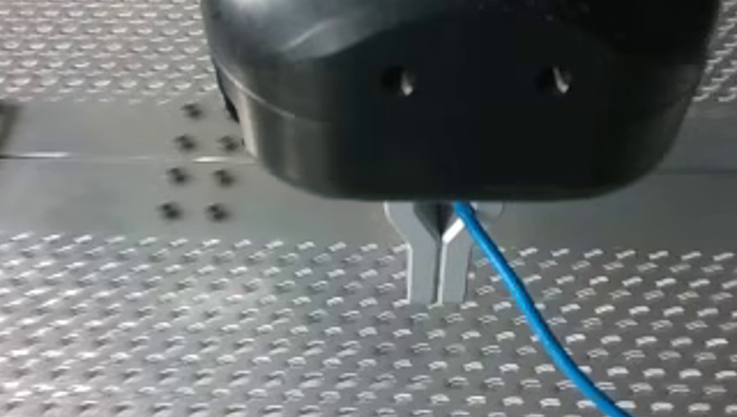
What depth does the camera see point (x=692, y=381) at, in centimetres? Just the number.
38.0
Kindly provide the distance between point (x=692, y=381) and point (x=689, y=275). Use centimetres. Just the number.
7.1
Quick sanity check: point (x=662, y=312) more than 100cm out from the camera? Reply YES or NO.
NO
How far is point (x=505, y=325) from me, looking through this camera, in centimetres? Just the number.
40.4
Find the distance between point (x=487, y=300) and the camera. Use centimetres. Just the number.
41.4
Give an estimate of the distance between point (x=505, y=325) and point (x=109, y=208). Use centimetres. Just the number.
26.4
